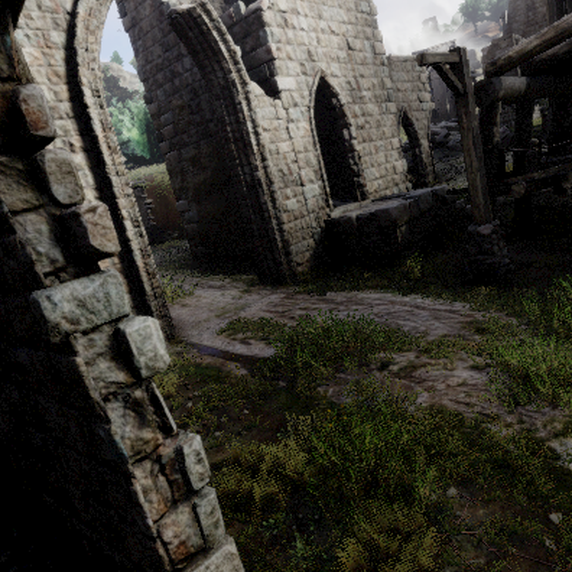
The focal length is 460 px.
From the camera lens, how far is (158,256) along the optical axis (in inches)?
747

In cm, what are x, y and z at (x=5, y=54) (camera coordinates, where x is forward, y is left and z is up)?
(293, 178, 148)

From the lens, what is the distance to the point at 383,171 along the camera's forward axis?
51.4 feet

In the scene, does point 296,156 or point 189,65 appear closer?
point 296,156

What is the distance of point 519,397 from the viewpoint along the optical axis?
18.2ft

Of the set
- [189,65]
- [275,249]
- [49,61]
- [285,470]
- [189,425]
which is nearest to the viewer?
[285,470]

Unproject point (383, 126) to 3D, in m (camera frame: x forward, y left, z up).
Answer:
(15.78, -3.39, 5.58)

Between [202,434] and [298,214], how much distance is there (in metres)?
7.64

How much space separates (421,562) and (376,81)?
15129 millimetres

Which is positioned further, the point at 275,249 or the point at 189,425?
the point at 275,249

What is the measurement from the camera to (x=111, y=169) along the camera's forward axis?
851 centimetres

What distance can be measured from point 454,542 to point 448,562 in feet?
0.77

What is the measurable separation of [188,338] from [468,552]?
652 cm

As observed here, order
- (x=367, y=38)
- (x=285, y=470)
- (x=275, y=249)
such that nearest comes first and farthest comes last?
(x=285, y=470) < (x=275, y=249) < (x=367, y=38)

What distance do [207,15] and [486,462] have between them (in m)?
10.4

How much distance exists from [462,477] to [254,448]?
7.45 ft

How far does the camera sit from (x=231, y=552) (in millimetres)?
3307

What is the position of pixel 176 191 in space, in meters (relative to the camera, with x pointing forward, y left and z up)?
(16.44, 3.88, 3.40)

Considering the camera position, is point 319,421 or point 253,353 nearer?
point 319,421

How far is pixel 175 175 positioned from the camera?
16155mm

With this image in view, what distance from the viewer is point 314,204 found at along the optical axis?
12953 millimetres

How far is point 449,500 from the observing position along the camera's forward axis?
430 cm

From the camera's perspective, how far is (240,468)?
194 inches
